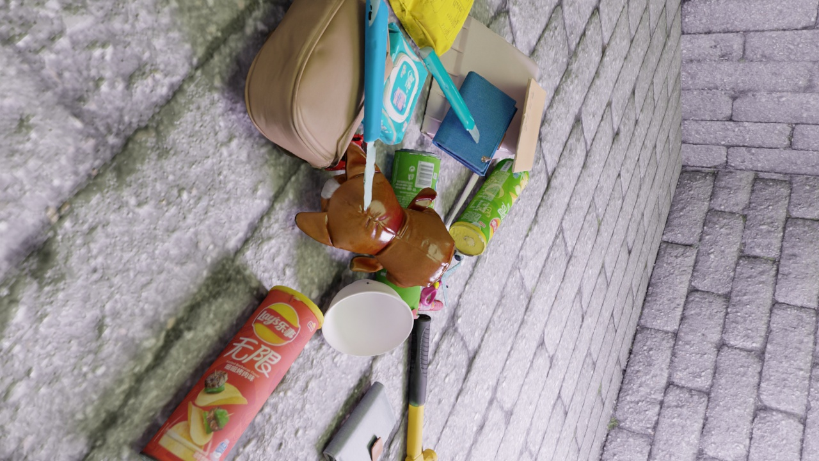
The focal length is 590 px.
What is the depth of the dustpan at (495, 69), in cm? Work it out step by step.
Edge pixels: (476, 19), (429, 138)
Real span across the line of sight ≈ 22.2 cm
Span in pixels = √((476 − 429)² + (138 − 19)²) = 128 px
Distance from the camera = focal length × real span / span in pixels = 590 × 22.2 / 128 = 102.3 cm
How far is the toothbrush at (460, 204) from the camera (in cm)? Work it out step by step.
Edge pixels: (476, 174), (445, 225)
Real span across the line of sight ≈ 10.6 cm
Span in pixels = √((476 − 445)² + (225 − 174)²) = 60 px
Distance from the camera = focal length × real span / span in pixels = 590 × 10.6 / 60 = 104.2 cm
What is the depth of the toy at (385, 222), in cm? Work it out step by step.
Edge pixels: (327, 180), (446, 270)
Real span across the line of sight ≈ 18.4 cm
Span in pixels = √((446 − 327)² + (270 − 180)²) = 149 px
Distance from the camera = focal length × real span / span in pixels = 590 × 18.4 / 149 = 72.9 cm
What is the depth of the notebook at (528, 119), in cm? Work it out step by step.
Edge pixels: (535, 80), (517, 172)
Real span across the line of sight ≈ 15.9 cm
Span in pixels = √((535 − 517)² + (172 − 80)²) = 94 px
Distance from the camera = focal length × real span / span in pixels = 590 × 15.9 / 94 = 99.8 cm
